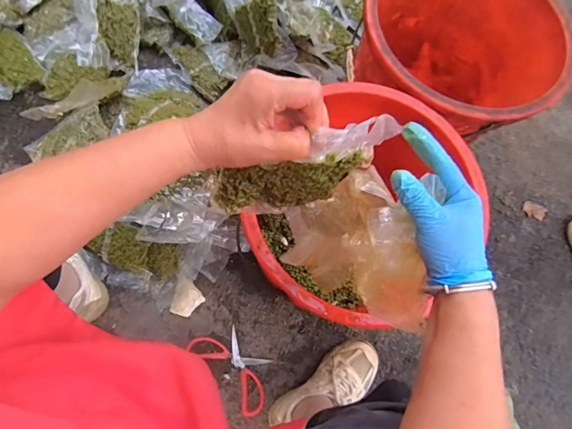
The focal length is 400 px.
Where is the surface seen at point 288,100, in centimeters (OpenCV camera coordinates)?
(0.2, -8.5, 29.6)

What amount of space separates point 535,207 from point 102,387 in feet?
3.164

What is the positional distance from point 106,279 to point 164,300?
122 mm

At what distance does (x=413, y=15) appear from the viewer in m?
0.843

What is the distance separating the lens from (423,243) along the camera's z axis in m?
0.351

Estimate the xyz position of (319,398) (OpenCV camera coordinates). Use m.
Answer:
(0.057, 0.319, 0.691)

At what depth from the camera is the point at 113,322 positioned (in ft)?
2.521

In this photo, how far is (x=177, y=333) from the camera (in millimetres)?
776

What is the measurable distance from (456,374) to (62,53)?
941 mm

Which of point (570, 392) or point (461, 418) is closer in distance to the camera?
point (461, 418)

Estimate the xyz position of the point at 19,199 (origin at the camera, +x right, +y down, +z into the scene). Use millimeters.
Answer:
(-189, -11, 268)

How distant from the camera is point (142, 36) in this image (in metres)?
0.894

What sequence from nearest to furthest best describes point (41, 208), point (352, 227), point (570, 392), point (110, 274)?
1. point (41, 208)
2. point (352, 227)
3. point (110, 274)
4. point (570, 392)

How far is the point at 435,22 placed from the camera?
0.847 m

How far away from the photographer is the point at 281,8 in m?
0.816

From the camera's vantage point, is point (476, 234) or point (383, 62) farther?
point (383, 62)

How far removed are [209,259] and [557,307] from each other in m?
0.764

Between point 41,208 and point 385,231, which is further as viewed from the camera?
point 385,231

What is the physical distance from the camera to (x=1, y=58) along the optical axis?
2.620 ft

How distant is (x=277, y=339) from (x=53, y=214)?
609 millimetres

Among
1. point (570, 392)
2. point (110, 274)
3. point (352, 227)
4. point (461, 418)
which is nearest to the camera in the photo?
point (461, 418)

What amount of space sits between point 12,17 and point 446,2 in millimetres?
900

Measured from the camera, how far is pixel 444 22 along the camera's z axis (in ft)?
2.755
